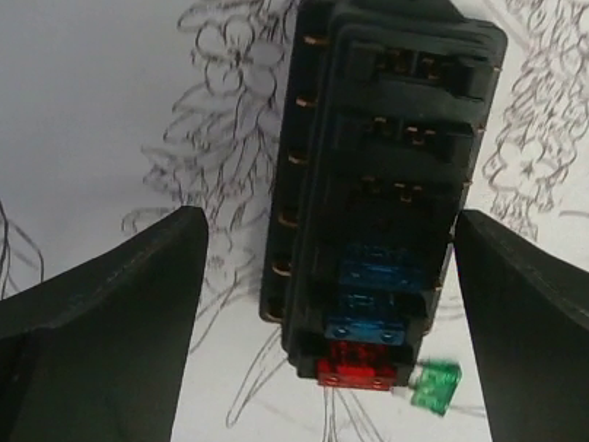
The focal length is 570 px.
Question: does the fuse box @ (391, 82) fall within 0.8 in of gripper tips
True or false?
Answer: false

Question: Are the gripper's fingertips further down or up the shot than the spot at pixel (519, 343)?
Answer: up

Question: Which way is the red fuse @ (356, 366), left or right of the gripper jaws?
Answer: right

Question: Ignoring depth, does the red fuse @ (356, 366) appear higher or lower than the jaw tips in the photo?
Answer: lower

